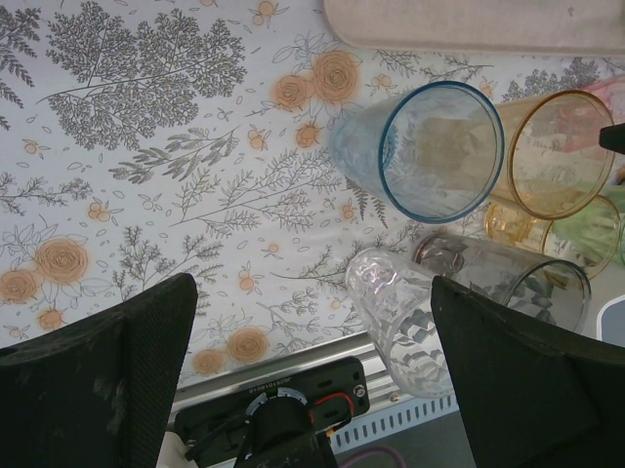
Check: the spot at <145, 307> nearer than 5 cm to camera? nope
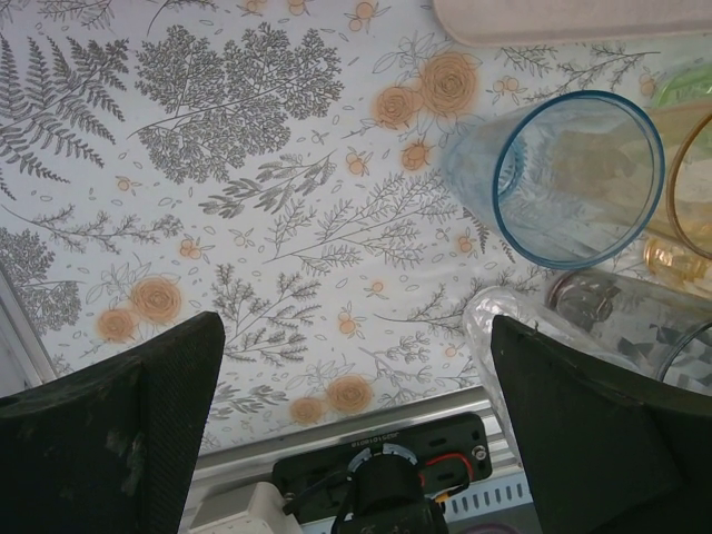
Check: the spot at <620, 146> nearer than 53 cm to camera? yep
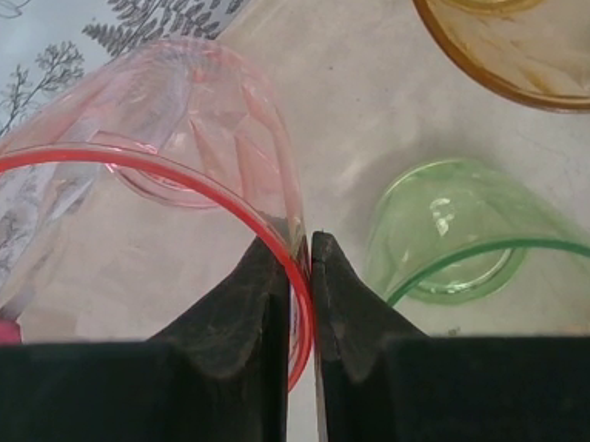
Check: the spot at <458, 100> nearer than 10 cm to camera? nope
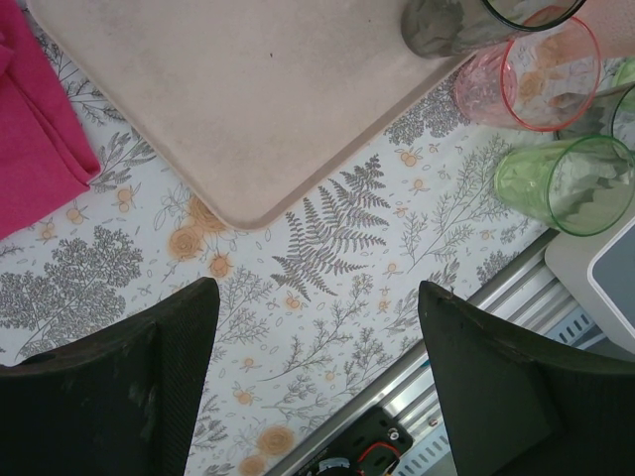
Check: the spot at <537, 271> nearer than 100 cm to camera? yep
